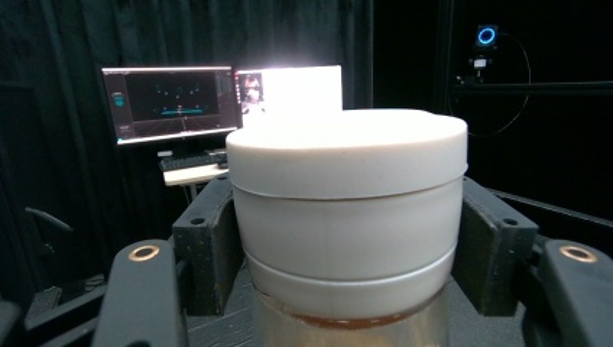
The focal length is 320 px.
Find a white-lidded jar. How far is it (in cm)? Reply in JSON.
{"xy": [346, 177], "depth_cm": 5.7}
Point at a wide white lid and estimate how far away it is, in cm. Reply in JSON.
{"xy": [365, 153], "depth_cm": 5.6}
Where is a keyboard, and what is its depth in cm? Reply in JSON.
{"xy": [172, 162], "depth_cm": 149.1}
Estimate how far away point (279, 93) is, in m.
1.765
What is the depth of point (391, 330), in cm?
6.8
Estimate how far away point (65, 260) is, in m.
1.524
